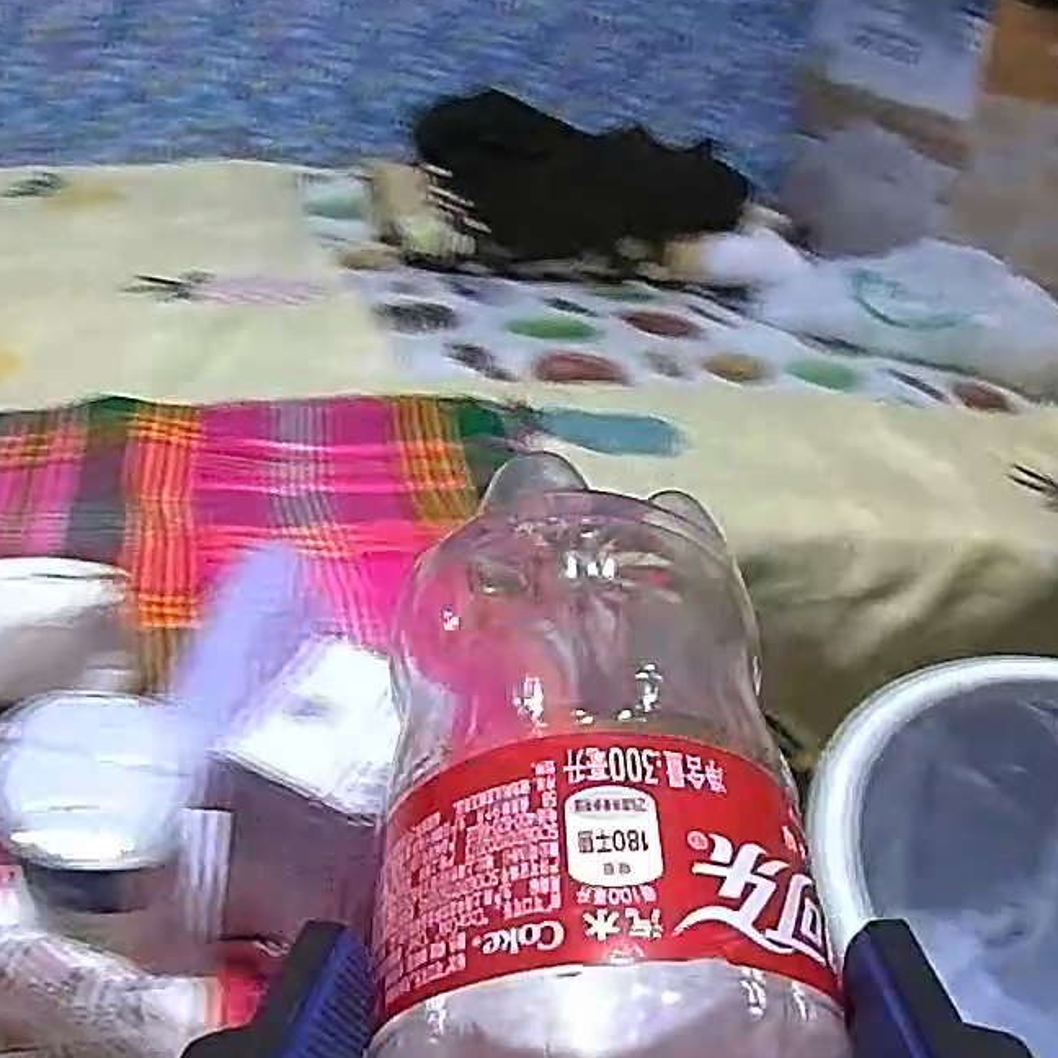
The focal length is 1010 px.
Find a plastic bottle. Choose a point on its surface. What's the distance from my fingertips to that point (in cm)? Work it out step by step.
Where the fingertips would meet: at (609, 940), depth: about 13.1 cm
Plastic bottle: at (608, 1055), depth: about 9.4 cm
Forward = object depth - fingertip depth = 9.4 - 13.1 = -3.7 cm
Right of the fingertips: about 0.0 cm
Down from the fingertips: about 0.2 cm
Total distance = sqrt(forward^2 + right^2 + down^2) = sqrt((-3.7)^2 + 0.0^2 + 0.2^2) = 3.7 cm
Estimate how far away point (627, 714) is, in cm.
12.0
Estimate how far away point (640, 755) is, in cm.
11.6
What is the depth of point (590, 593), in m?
0.135
